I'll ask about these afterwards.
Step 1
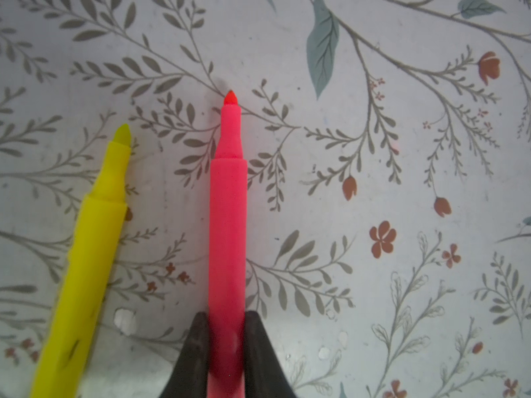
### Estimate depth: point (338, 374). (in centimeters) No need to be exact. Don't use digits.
Twelve centimetres.

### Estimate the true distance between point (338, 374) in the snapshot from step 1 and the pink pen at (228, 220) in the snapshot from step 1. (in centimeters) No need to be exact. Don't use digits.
Ten centimetres.

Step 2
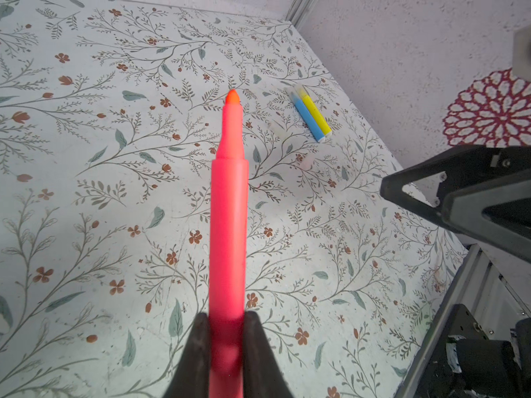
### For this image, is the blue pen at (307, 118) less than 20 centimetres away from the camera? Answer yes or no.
No.

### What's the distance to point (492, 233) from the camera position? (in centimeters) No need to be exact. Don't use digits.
Fourteen centimetres.

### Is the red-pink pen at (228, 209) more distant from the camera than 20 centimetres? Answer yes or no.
No.

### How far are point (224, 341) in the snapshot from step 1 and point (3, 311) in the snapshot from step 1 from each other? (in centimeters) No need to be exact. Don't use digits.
Eight centimetres.

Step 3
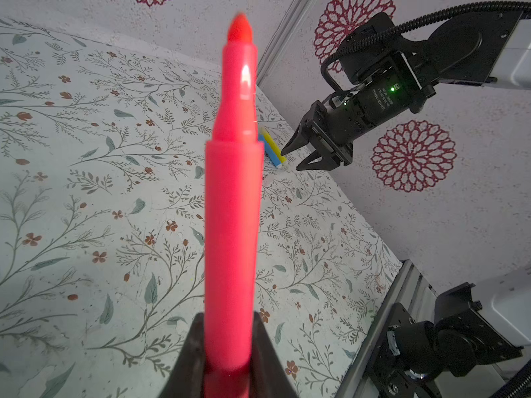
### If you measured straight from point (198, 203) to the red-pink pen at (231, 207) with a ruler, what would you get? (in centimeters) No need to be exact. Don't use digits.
Thirty centimetres.

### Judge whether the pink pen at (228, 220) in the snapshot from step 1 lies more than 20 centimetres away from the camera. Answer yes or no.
No.

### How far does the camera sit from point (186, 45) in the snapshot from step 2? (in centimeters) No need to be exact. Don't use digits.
Forty centimetres.

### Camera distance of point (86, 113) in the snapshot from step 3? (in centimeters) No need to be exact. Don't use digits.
Thirty centimetres.

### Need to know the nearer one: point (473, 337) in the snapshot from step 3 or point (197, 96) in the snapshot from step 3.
Point (473, 337) in the snapshot from step 3.

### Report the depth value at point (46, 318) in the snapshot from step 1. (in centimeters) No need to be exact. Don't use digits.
Seven centimetres.

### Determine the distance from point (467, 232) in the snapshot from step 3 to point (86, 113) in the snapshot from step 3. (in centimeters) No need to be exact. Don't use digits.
Eighty-two centimetres.

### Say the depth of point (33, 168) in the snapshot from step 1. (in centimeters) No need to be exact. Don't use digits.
Seven centimetres.

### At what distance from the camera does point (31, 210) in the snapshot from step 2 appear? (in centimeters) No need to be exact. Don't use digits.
Eighteen centimetres.

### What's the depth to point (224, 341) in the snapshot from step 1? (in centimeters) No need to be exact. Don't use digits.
Eight centimetres.

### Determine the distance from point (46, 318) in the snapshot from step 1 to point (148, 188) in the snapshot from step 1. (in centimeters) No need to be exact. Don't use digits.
Six centimetres.

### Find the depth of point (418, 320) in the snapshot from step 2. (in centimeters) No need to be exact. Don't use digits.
Forty centimetres.

